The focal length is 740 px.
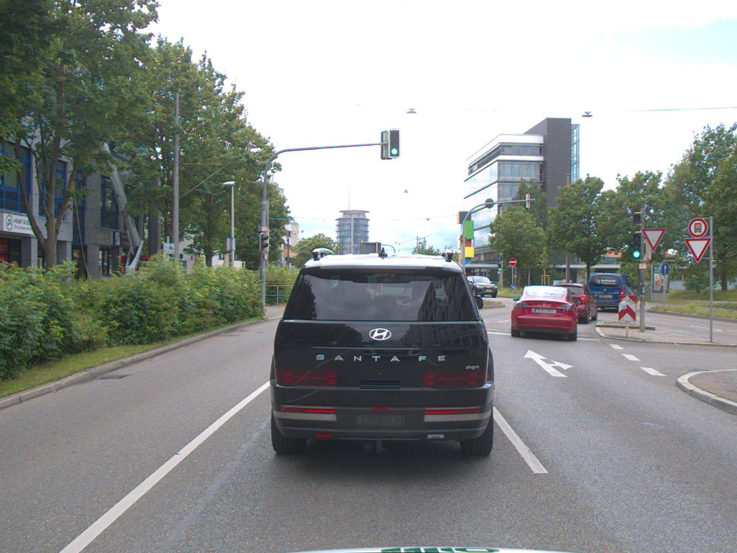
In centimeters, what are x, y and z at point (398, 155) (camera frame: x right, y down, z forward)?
(107, -409, 2626)

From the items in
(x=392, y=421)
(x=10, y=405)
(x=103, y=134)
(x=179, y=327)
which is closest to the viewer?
(x=392, y=421)

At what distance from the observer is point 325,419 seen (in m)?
5.43

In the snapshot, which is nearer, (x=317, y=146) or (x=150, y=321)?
(x=150, y=321)

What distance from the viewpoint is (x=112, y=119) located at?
26.4 meters

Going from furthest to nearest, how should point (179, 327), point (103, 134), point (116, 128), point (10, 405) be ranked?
point (116, 128) > point (103, 134) > point (179, 327) > point (10, 405)

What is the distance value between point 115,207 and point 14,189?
1253 cm

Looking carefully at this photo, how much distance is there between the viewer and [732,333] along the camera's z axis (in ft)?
82.8

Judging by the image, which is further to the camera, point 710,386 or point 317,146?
point 317,146

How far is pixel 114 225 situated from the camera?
4409cm

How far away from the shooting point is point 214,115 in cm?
4703

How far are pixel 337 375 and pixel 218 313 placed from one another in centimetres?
1691

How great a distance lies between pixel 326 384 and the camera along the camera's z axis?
545 cm

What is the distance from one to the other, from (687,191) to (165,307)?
57.5m

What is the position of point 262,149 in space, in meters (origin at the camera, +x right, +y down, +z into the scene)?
(-7.82, -8.96, 55.45)

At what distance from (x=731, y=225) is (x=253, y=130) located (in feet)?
114

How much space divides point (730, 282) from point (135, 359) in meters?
60.0

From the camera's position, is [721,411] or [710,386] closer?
[721,411]

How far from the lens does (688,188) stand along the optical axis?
60.4 m

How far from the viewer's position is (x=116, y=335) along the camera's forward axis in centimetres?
1550

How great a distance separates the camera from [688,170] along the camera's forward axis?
191 feet

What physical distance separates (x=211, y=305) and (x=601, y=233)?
4542 centimetres

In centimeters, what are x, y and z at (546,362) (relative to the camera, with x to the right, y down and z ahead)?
(337, 155, 1392)
